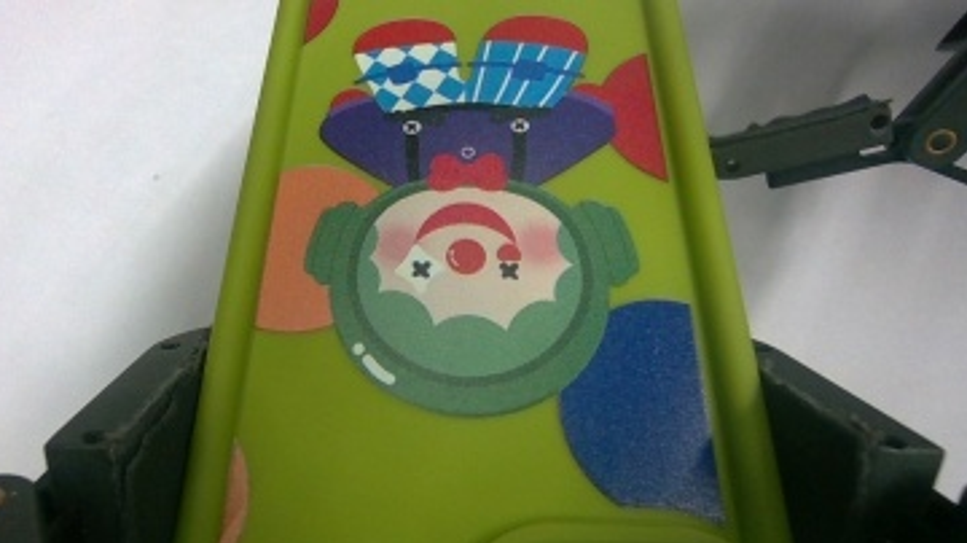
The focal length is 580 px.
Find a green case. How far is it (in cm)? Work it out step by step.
Position in the image: (484, 442)
Endpoints: (216, 322), (745, 322)
Size in the image = 745 − 216 = 529 px
Real size ≈ 6.6 cm
Distance = focal length × real size / size in the image = 580 × 6.6 / 529 = 7.2 cm
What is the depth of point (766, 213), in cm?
17.2
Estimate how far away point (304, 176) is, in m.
0.086
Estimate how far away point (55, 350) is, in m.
0.157
